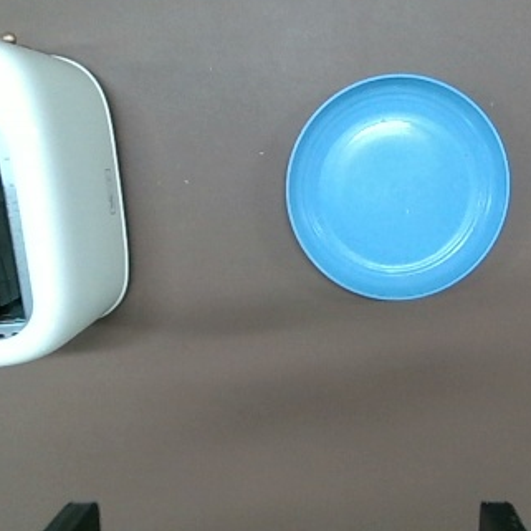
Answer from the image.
Operator: Which way should I slide the crop box to centre the toaster, right or left?
Robot: left
Operator: Is the strip of image to the left of the toaster narrower than the strip to its right?
Robot: yes
